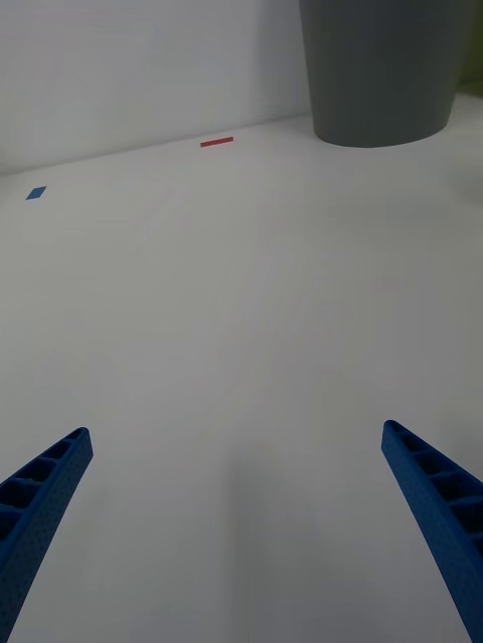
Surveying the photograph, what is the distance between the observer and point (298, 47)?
51.2cm

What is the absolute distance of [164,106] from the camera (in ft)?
1.780

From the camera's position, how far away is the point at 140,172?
1.644ft

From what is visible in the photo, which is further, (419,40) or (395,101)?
(395,101)

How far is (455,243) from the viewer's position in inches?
11.25

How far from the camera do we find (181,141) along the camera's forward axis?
0.568 metres

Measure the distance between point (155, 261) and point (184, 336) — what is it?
0.103 meters

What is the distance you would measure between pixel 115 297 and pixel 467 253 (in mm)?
259

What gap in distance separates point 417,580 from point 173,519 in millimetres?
100

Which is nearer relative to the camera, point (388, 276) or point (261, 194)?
point (388, 276)

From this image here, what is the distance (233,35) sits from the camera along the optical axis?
0.498 m

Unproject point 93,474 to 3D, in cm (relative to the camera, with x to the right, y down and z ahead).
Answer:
(-7.4, 7.6, 19.7)

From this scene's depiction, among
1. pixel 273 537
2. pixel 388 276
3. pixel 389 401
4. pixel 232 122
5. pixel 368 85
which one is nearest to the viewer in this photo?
pixel 273 537

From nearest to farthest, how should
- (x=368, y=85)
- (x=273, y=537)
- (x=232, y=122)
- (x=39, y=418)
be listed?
(x=273, y=537)
(x=39, y=418)
(x=368, y=85)
(x=232, y=122)

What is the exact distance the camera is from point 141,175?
491 mm

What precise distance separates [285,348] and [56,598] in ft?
0.529

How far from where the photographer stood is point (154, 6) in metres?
0.473

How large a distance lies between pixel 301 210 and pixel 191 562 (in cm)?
29.3

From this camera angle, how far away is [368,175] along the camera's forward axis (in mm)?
390

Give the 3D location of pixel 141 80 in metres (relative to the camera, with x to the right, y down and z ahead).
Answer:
(-0.131, -0.323, 0.520)

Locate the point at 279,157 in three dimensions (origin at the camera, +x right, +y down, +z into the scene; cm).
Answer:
(4.6, -19.6, 46.4)

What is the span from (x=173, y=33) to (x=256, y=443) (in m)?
0.524

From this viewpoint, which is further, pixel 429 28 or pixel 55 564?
pixel 429 28
